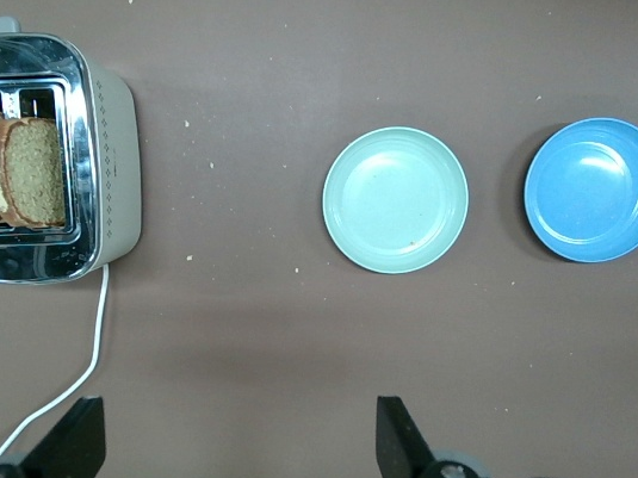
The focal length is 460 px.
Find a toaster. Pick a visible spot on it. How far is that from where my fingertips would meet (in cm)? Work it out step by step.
Where the fingertips would meet: pixel (241, 406), depth ≈ 16.4 cm
Toaster: pixel (13, 72), depth ≈ 44.7 cm
Ahead = object depth - fingertip depth = 44.7 - 16.4 = 28.3 cm
Right of the fingertips ≈ -24.0 cm
Down from the fingertips ≈ -21.8 cm
Total distance = sqrt(ahead^2 + right^2 + down^2) = sqrt(28.3^2 + (-24.0)^2 + (-21.8)^2) = 43.0 cm
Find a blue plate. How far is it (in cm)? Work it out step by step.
Location: (586, 190)
Edges: (586, 119), (586, 261)
Apparent span = 261 - 119 = 142 px
Physical span ≈ 19.5 cm
Distance from the camera = focal length * physical span / apparent span = 460 * 19.5 / 142 = 63.2 cm
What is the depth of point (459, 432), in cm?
68.7
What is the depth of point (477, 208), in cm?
65.0
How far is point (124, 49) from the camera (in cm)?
62.1
